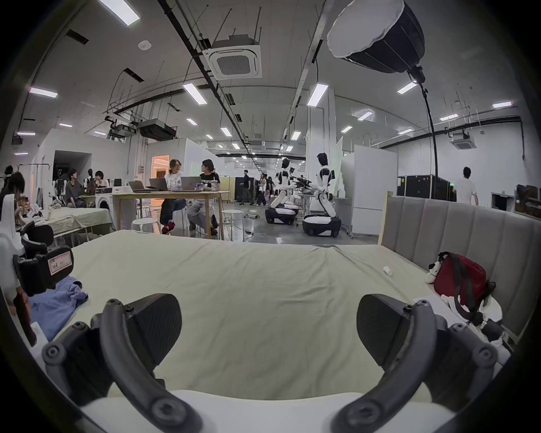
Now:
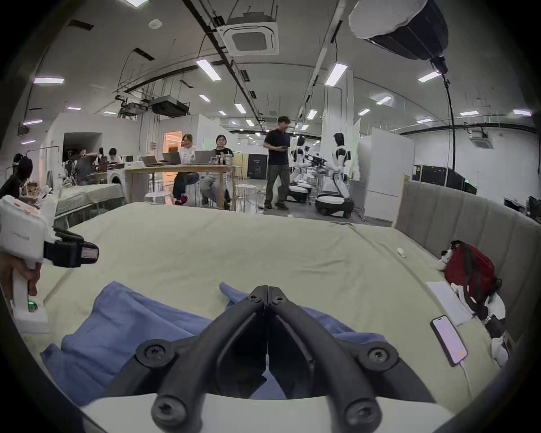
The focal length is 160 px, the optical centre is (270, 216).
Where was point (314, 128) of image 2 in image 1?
[298, 149]
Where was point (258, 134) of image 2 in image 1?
[244, 156]
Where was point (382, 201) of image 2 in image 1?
[369, 216]
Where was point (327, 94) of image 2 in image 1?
[310, 114]
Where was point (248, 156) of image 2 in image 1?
[234, 179]
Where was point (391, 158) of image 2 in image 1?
[375, 173]
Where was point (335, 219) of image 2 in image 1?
[322, 240]
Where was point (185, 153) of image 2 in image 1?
[172, 179]
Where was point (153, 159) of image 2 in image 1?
[140, 185]
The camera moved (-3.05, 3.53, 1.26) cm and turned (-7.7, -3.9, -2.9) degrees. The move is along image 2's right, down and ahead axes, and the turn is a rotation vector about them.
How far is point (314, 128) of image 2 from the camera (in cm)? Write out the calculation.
Same point in image 1: (298, 149)
Lens distortion: too large to triangulate
Estimated depth ≈ 741.8 cm
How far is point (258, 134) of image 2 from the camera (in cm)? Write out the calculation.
Same point in image 1: (244, 156)
Lens distortion: too large to triangulate
Estimated depth ≈ 767.6 cm
